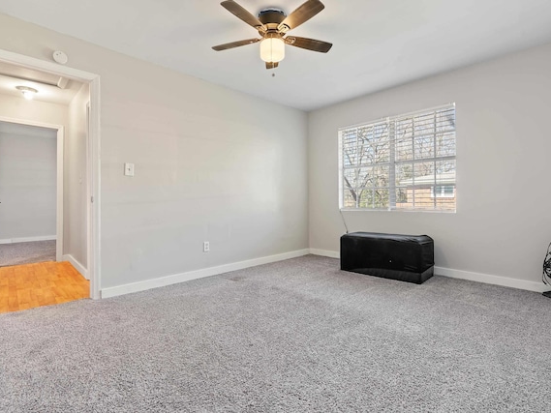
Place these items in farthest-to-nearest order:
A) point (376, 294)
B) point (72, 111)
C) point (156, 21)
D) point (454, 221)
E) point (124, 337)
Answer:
point (72, 111) > point (454, 221) > point (376, 294) > point (156, 21) > point (124, 337)

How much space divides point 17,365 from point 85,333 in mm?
445

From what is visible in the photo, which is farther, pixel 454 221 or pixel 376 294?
pixel 454 221

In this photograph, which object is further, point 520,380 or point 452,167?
point 452,167

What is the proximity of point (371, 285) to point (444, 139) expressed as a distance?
1974 millimetres

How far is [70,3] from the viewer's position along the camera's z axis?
231 cm

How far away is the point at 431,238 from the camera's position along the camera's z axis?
379 cm

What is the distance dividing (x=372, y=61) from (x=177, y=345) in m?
3.24

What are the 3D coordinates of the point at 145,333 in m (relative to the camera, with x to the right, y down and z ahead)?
(-0.91, 0.89, 2.16)

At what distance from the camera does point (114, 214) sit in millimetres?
3035

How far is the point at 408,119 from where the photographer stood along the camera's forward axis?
4.05 m

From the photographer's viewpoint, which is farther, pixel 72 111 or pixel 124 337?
pixel 72 111

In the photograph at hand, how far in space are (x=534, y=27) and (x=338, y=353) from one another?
10.5 feet

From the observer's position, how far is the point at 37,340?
205 centimetres

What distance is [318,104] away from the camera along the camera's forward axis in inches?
190

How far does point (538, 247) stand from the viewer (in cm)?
310

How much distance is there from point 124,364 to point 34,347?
28.0 inches

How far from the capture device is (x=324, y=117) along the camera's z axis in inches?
196

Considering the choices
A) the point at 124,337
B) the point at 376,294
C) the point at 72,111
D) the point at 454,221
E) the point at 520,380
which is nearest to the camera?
the point at 520,380

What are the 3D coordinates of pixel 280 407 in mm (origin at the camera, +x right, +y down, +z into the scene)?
(21, 896, 1374)

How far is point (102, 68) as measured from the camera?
2956mm

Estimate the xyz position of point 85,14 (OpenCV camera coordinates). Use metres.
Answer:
(-1.51, -1.53, 2.44)

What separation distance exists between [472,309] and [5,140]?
8.49 metres
